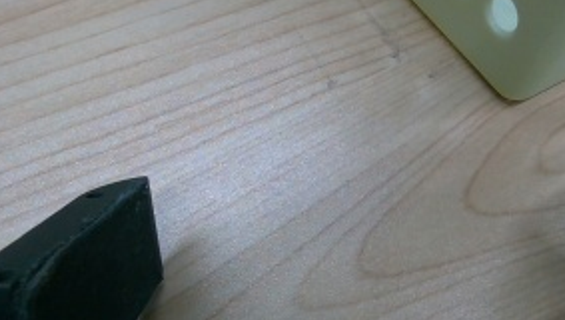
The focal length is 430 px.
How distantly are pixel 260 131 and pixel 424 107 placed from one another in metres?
0.046

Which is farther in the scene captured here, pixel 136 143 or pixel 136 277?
pixel 136 143

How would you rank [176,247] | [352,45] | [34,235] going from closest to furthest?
[34,235] < [176,247] < [352,45]

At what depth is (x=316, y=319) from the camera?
0.315ft

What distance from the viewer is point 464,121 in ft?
0.385

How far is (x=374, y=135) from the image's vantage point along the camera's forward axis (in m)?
0.116

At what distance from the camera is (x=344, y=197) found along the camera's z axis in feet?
0.357

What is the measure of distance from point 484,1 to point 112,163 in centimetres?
10.4

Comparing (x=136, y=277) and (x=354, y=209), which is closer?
(x=136, y=277)

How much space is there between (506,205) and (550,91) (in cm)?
4.1

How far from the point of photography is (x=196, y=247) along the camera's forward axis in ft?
0.345

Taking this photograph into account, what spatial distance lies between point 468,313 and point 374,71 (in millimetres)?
71

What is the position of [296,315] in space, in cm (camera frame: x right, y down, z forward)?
(0.3, 3.5, 9.7)

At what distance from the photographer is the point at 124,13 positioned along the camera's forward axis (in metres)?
0.139

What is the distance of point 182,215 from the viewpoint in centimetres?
10.9

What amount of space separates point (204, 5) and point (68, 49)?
41 millimetres

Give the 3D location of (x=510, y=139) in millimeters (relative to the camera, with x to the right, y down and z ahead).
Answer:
(63, -6, 114)

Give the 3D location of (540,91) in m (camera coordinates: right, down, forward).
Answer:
(0.073, -0.020, 0.116)

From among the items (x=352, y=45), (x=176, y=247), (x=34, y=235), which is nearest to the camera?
(x=34, y=235)

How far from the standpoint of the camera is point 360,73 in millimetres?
126

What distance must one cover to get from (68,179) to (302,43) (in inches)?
2.86

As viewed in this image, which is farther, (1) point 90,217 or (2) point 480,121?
(2) point 480,121

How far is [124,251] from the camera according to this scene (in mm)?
77
